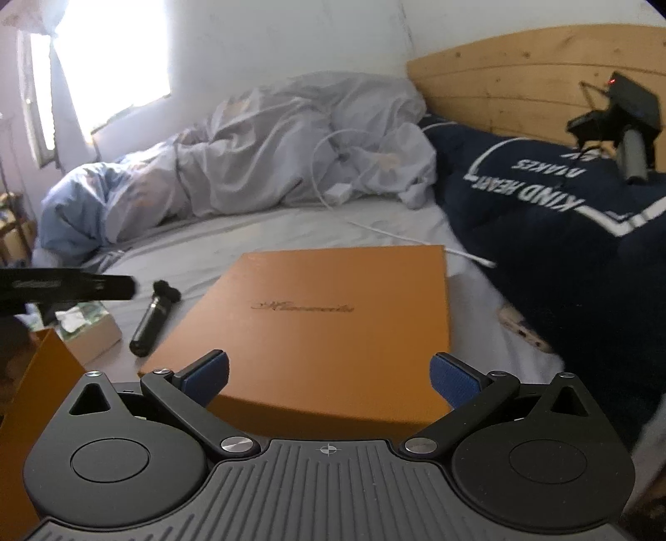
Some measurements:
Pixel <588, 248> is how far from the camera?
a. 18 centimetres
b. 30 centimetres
a.
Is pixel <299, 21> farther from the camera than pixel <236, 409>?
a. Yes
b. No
a.
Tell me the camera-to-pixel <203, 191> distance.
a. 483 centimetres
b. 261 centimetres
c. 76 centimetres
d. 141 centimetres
c.
